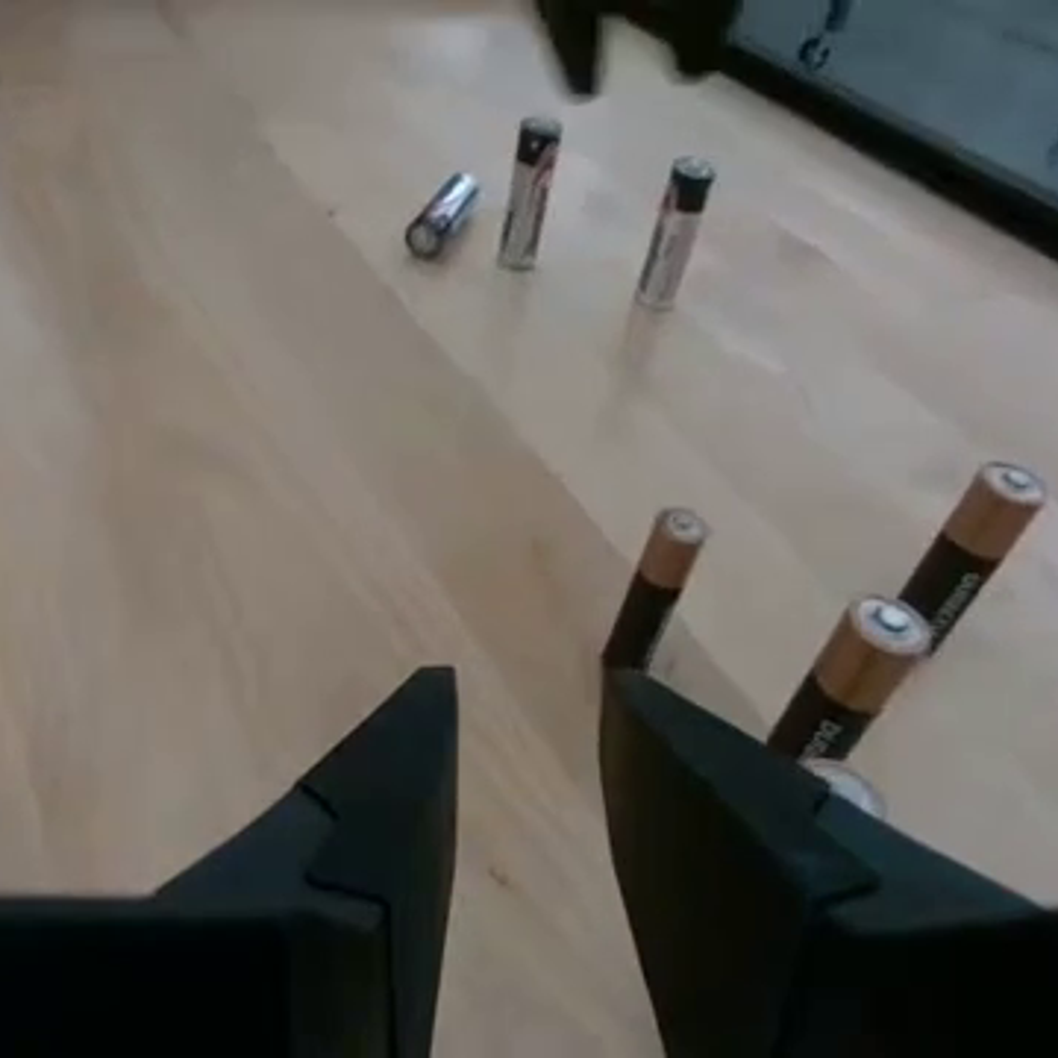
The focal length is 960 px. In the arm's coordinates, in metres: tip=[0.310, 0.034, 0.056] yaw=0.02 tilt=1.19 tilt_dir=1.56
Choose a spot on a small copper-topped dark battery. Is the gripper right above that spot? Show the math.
Small copper-topped dark battery: at (871, 650)
Where the gripper would land: (484, 958)
Gap right in the picture ~ 0.061 m
Gap up in the picture ~ 0.033 m
Picture right, in the arm's axes = (cos(yaw), sin(yaw)) = (cos(0.02), sin(0.02)) = (1.000, 0.020)
Picture up, in the arm's axes = (-sin(yaw), cos(yaw)) = (-0.020, 1.000)
Move = gap right * picture right + gap up * picture up = 0.061 * (1.000, 0.020) + 0.033 * (-0.020, 1.000) = (0.060, 0.034) m
Target = tip + move = (0.310, 0.034) + (0.060, 0.034) = (0.370, 0.068) m
Distance to move = sqrt(0.060**2 + 0.034**2) = 0.069 m
Lined up (within 0.02 m)? 0.069 >= 0.02, so no
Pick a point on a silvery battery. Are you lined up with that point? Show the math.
Silvery battery: at (689, 186)
Where the gripper would land: (484, 958)
Gap right in the picture ~ 0.068 m
Gap up in the picture ~ 0.225 m
Picture right, in the arm's axes = (cos(yaw), sin(yaw)) = (cos(0.02), sin(0.02)) = (1.000, 0.020)
Picture up, in the arm's axes = (-sin(yaw), cos(yaw)) = (-0.020, 1.000)
Move = gap right * picture right + gap up * picture up = 0.068 * (1.000, 0.020) + 0.225 * (-0.020, 1.000) = (0.064, 0.226) m
Target = tip + move = (0.310, 0.034) + (0.064, 0.226) = (0.374, 0.260) m
Distance to move = sqrt(0.064**2 + 0.226**2) = 0.235 m
Lined up (within 0.02 m)? 0.235 >= 0.02, so no
